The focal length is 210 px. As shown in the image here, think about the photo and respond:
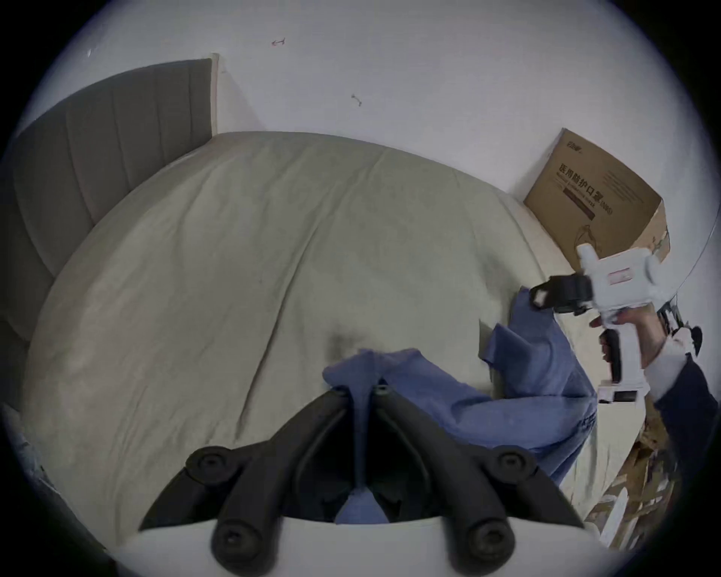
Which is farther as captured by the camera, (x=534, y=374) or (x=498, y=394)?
(x=498, y=394)

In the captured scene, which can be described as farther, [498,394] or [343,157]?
[343,157]

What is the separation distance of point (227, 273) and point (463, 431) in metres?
0.296

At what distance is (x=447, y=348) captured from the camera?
22.3 cm

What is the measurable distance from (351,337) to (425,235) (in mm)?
234

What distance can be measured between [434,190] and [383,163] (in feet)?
0.570

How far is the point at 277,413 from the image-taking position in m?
0.150

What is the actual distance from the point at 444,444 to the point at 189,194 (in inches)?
19.71

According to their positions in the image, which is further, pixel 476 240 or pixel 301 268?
pixel 476 240

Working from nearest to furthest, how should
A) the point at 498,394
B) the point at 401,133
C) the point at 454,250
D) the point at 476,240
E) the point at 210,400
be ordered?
the point at 210,400 → the point at 498,394 → the point at 454,250 → the point at 476,240 → the point at 401,133

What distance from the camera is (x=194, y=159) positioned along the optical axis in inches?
16.46

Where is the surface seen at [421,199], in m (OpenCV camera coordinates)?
(0.136, -0.203, 0.444)

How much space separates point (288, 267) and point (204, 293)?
10.6cm

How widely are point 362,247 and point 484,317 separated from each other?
0.649 feet

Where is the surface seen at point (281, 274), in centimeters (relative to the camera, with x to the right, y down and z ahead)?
(-9.3, -1.8, 23.8)

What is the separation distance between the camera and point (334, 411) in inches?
3.06

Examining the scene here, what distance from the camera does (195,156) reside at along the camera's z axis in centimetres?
43.1

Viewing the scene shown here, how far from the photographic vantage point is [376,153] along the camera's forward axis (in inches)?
24.49

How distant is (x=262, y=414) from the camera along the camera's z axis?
0.481 ft

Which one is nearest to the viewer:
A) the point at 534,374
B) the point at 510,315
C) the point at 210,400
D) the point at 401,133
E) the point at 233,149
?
the point at 210,400

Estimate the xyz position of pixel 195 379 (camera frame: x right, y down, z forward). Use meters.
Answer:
(-0.150, 0.082, 0.146)

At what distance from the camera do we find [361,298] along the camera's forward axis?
24.1cm

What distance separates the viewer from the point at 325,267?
258 mm
